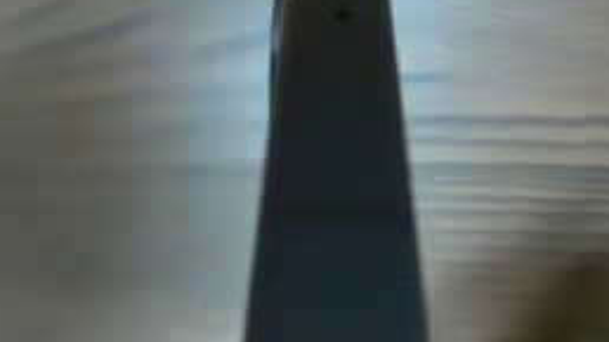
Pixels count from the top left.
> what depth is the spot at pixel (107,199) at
32.1 cm
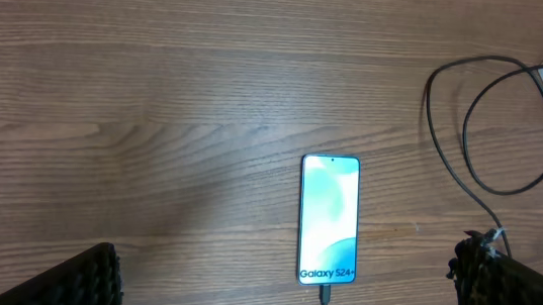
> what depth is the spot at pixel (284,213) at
40.1 cm
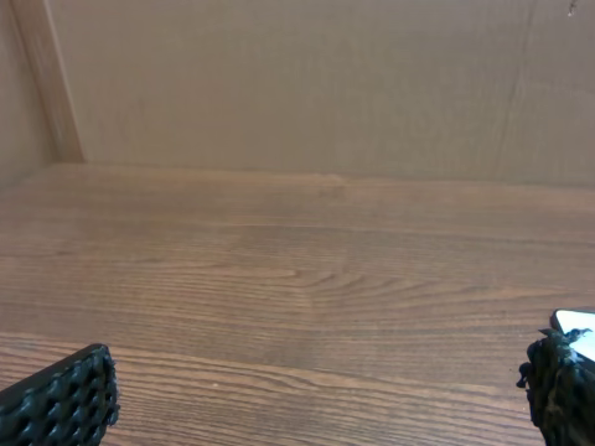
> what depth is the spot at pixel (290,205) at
54.0 cm
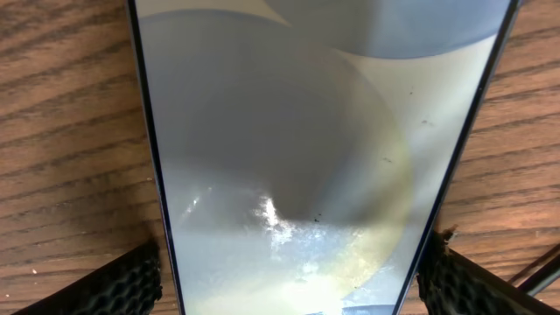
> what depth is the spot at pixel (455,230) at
9.1 cm
